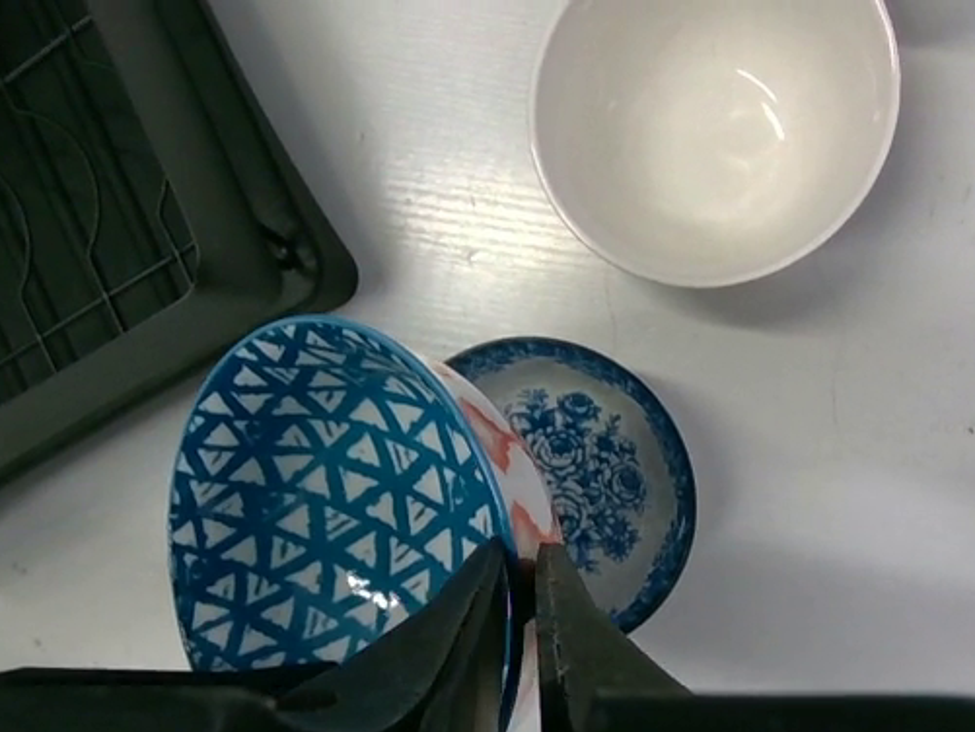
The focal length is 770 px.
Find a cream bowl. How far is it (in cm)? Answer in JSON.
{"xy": [715, 127], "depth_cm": 29.2}
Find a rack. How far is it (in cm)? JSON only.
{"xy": [263, 195], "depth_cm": 28.4}
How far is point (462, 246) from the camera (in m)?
0.326
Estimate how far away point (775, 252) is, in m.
0.255
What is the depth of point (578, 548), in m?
0.318
